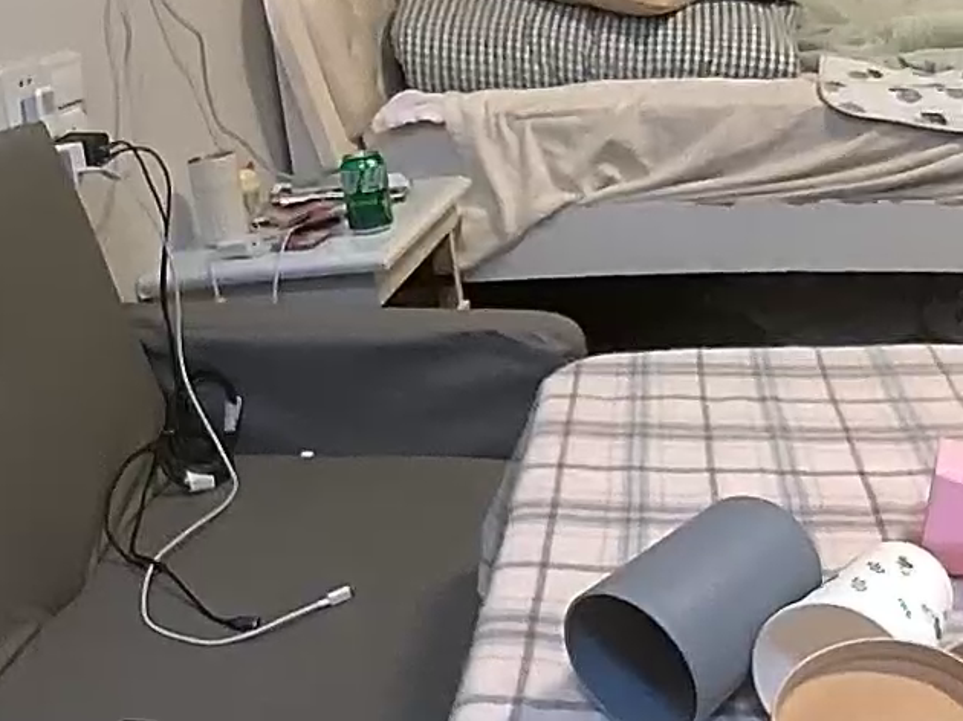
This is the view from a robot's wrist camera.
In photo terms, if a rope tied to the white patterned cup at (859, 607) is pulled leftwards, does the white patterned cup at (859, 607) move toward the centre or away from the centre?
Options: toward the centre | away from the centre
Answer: toward the centre
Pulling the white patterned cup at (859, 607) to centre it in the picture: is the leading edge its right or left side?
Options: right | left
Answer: left
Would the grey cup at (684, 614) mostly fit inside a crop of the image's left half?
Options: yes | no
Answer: no
